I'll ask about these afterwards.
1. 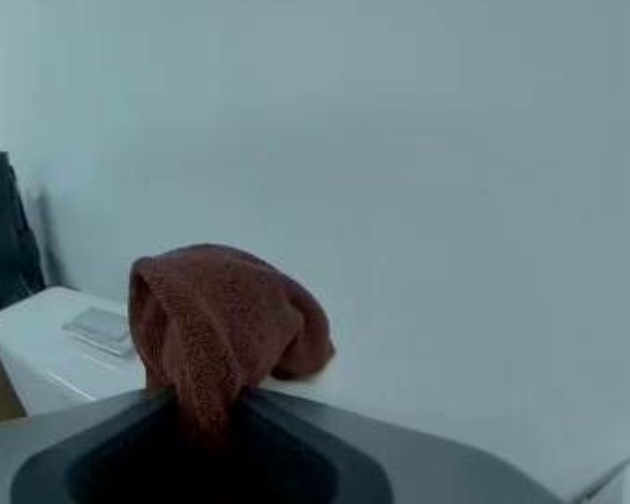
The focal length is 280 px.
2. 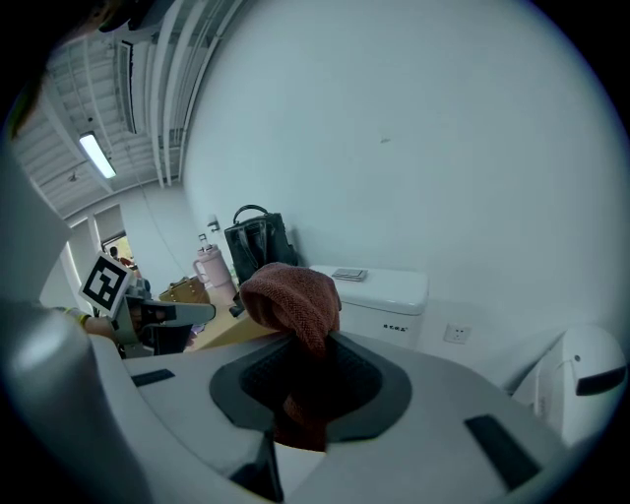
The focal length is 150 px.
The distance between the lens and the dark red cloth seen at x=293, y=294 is 9.5 centimeters.
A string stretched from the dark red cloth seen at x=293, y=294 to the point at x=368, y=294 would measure 23.2 centimeters.
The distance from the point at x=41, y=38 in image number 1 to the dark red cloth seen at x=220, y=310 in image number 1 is 59.9 centimeters.
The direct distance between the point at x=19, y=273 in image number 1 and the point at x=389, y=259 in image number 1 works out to 53.6 centimeters.
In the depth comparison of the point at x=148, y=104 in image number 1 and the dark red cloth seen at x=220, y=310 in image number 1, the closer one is the dark red cloth seen at x=220, y=310 in image number 1.
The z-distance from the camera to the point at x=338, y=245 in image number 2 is 54.4 centimeters.
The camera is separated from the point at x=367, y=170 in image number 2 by 37.9 centimeters.
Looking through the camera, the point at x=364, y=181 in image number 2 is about 39.8 centimeters away.
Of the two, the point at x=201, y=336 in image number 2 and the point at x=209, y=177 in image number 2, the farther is the point at x=209, y=177 in image number 2.
